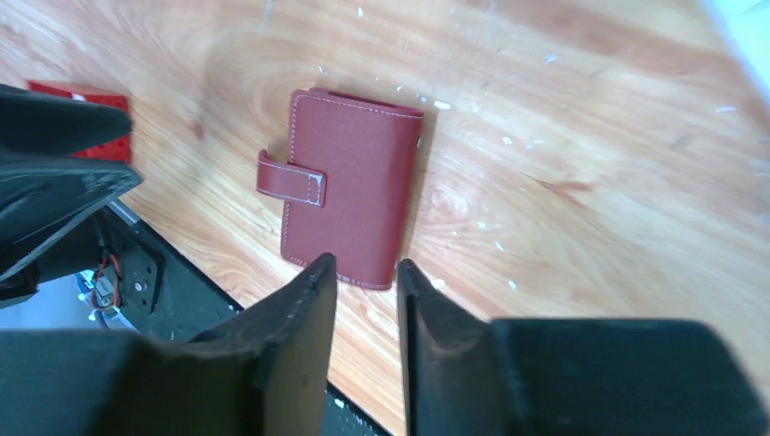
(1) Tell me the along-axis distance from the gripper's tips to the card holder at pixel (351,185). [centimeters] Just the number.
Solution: 6.8
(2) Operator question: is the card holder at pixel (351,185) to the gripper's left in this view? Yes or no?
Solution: yes
